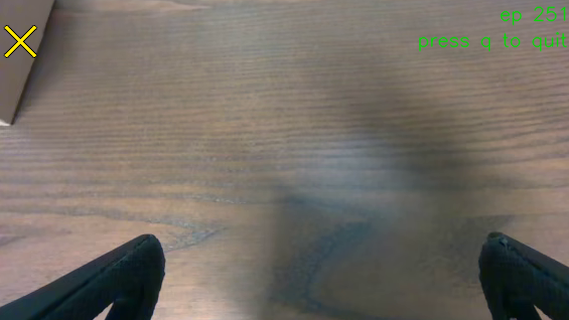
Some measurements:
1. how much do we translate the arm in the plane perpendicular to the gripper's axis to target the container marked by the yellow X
21.3 centimeters to the left and 4.0 centimeters up, then it's aligned.
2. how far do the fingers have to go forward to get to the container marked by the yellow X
Still 16.5 centimeters.
